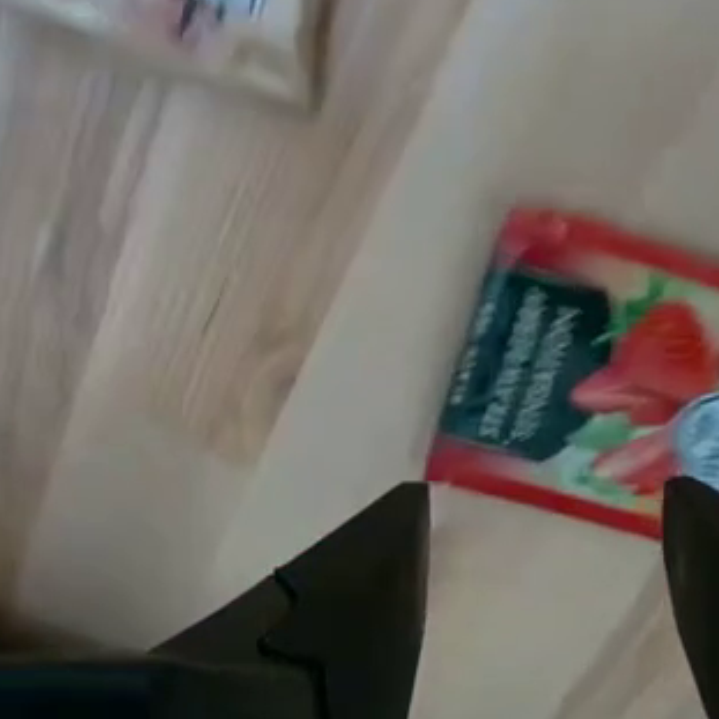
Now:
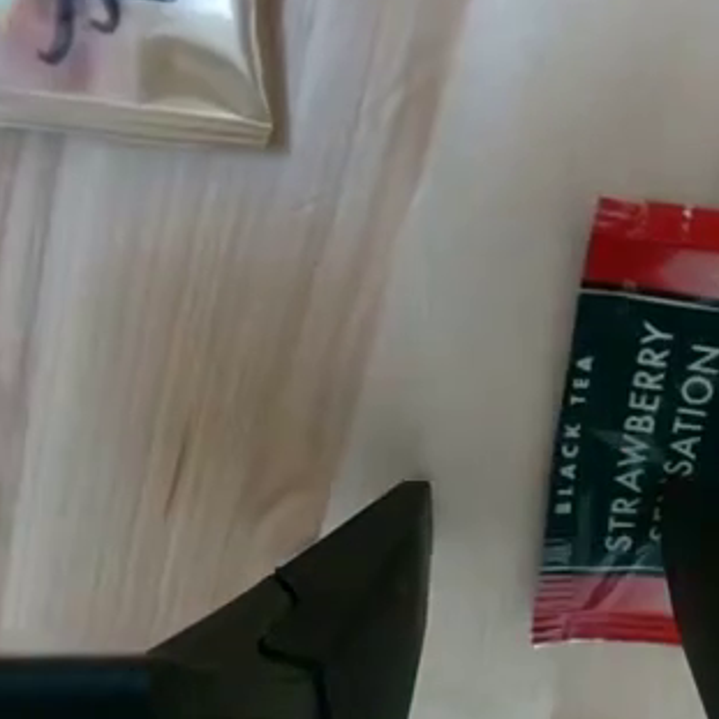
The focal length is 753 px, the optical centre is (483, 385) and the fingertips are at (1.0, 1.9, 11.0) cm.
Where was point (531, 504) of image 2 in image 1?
[432, 388]
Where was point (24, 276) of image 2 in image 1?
[131, 163]
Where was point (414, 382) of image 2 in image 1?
[371, 295]
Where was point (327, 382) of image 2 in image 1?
[319, 279]
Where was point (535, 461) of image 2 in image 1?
[440, 359]
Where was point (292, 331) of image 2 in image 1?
[302, 238]
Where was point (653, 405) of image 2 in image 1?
[527, 343]
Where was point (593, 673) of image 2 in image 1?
[462, 503]
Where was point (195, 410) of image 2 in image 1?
[232, 271]
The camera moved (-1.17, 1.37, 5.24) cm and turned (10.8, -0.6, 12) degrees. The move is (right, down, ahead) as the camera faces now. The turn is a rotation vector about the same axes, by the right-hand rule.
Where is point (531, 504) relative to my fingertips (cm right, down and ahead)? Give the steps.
Match in image 1: (432, 388)
Lens distortion: small
Corrected for the turn = (432, 388) rotated by (-10.8, 0.6, -12) degrees = (456, 541)
Disparity in x = 456 - 531 = -75 px
Pixels from centre = 456 - 483 = -27 px
Depth = (focal length × move right - pixels from centre × move ahead) / disparity = (753 × (-1.17) - (-27) × 5.24) / (-75) = (-881.01 - (-141.48)) / (-75) = -739.53 / (-75) = 9.9 cm
Right of the camera = (x - centre x) × depth / focal length = (531 - 483) × 9.9 / 753 = 0.6 cm
Down from the camera = (y - centre y) × depth / focal length = (504 - 385) × 9.9 / 753 = 1.6 cm
From the fingertips = (right, down, depth) - fingertips = (0.6, 1.6, 9.9) - (1.0, 1.9, 11.0) = (-0.4, -0.3, -1.1) cm
Would the fingertips close on that exact spot? yes
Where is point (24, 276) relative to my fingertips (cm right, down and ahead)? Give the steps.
Match in image 1: (131, 163)
Lens distortion: small
Corrected for the turn = (131, 163) rotated by (-10.8, 0.6, -12) degrees = (127, 384)
Disparity in y = 384 - 276 = 108 px
Pixels from centre = 384 - 385 = -1 px
Depth = (focal length × move down - pixels from centre × move ahead) / disparity = (753 × 1.37 - (-1) × 5.24) / 108 = (1031.61 - (-5.24)) / 108 = 1036.85 / 108 = 9.6 cm
Right of the camera = (x - centre x) × depth / focal length = (24 - 483) × 9.6 / 753 = -5.9 cm
Down from the camera = (y - centre y) × depth / focal length = (276 - 385) × 9.6 / 753 = -1.4 cm
From the fingertips = (right, down, depth) - fingertips = (-5.9, -1.4, 9.6) - (1.0, 1.9, 11.0) = (-6.9, -3.3, -1.4) cm
Would the fingertips close on that exact spot? no
